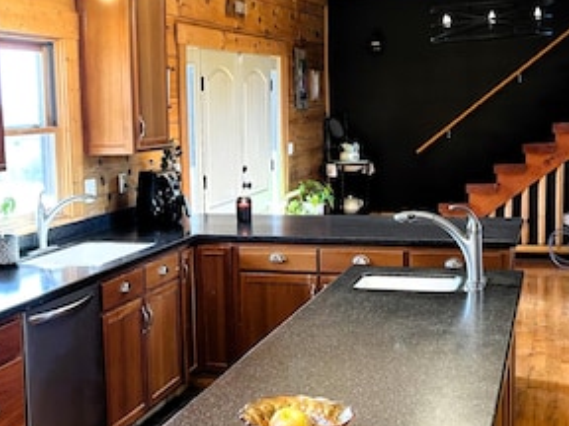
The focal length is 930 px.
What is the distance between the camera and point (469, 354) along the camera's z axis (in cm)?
262

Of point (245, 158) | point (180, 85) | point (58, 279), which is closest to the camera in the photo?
point (58, 279)

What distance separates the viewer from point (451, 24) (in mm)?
6806

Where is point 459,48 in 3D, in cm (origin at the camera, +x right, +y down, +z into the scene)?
(170, -163, 956)

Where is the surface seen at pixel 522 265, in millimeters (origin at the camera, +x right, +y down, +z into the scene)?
(2112, 473, 8721)

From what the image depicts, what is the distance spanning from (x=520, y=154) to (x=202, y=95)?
4195mm

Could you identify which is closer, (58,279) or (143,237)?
(58,279)

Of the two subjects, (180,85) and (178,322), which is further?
(180,85)

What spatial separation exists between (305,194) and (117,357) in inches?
156

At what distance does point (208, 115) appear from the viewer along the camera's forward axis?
261 inches

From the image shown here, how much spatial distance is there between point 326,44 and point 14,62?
19.4 feet

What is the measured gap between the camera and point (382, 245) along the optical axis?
4.72 m

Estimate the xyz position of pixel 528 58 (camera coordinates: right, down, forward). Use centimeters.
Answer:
(232, -149, 938)

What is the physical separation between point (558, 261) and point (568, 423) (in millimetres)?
4278

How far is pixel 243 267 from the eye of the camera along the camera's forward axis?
16.2 feet

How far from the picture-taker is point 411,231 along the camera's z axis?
4.97 m

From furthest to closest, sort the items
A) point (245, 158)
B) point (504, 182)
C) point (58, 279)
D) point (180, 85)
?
1. point (504, 182)
2. point (245, 158)
3. point (180, 85)
4. point (58, 279)

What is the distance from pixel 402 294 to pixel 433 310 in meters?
0.27

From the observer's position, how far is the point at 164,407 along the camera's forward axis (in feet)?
15.4

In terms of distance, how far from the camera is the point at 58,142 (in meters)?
4.59

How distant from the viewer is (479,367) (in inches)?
98.0

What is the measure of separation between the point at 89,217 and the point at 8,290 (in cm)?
152
